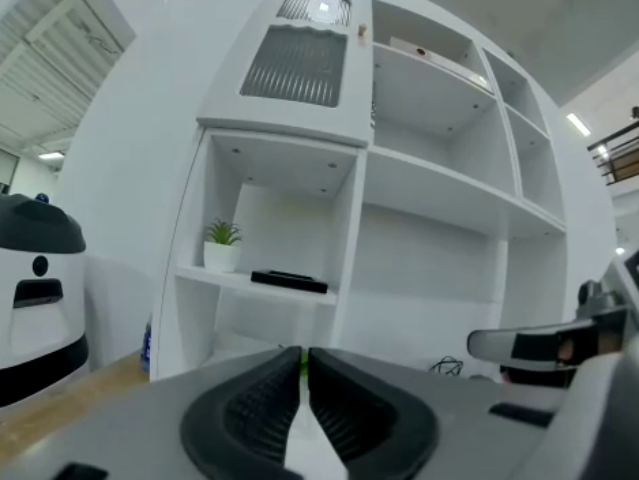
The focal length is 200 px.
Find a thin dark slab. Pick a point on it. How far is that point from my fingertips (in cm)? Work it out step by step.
Where the fingertips would meet: pixel (316, 340), depth ≈ 11.0 cm
Thin dark slab: pixel (288, 284), depth ≈ 29.4 cm
Forward = object depth - fingertip depth = 29.4 - 11.0 = 18.4 cm
Right of the fingertips ≈ -2.9 cm
Down from the fingertips ≈ 0.2 cm
Distance = √(forward² + right² + down²) = √(18.4² + (-2.9)² + 0.2²) = 18.6 cm
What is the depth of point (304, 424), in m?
0.292
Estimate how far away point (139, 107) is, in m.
0.658
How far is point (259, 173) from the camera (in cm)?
45.4
